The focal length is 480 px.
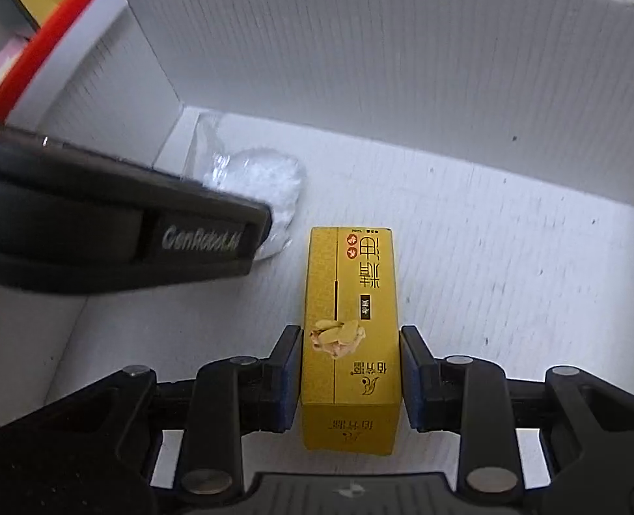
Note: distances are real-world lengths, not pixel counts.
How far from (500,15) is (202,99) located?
164 millimetres

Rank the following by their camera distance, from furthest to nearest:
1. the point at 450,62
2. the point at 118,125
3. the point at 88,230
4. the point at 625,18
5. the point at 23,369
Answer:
the point at 118,125, the point at 23,369, the point at 450,62, the point at 625,18, the point at 88,230

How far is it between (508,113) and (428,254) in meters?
0.07

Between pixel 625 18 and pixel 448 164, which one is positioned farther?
pixel 448 164

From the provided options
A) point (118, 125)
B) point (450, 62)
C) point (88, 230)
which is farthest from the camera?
point (118, 125)

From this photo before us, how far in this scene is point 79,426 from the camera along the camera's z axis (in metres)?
0.08

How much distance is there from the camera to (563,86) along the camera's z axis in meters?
0.15

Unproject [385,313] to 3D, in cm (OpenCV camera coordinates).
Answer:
(2.0, 1.6, 13.9)

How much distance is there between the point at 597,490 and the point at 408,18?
6.10 inches

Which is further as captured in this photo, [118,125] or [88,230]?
[118,125]

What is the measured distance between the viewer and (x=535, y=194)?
0.673ft

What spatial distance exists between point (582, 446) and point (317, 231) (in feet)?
0.37

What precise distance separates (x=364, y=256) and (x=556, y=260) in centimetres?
9.6

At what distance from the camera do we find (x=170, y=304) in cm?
21.6

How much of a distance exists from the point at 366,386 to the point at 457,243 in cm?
9.9

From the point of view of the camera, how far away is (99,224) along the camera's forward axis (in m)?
0.06

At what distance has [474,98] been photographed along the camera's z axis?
0.18 meters

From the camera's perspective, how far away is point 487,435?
68mm

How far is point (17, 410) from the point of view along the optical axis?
190mm

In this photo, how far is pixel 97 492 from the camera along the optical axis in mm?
54

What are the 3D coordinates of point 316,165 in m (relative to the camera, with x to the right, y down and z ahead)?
(0.000, -0.044, 0.230)

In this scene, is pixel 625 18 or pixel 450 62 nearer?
pixel 625 18

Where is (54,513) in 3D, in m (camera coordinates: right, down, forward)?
(-0.033, 0.032, 0.048)
